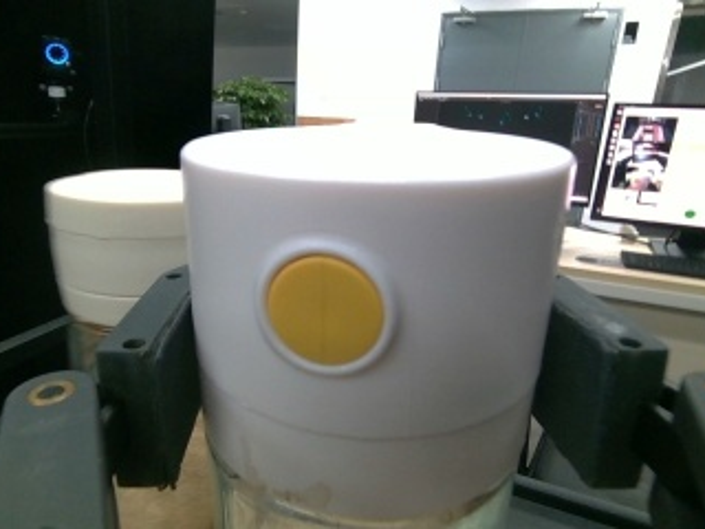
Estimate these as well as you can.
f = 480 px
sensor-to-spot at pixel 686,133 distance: 1.4 meters.
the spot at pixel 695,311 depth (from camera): 1.3 meters.
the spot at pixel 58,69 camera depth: 1.3 meters.
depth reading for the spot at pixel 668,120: 1.4 meters.
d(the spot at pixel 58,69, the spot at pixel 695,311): 1.8 meters.
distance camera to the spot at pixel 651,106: 1.5 meters.
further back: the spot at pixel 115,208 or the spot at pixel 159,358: The spot at pixel 115,208.
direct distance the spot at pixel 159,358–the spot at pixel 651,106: 1.7 meters.
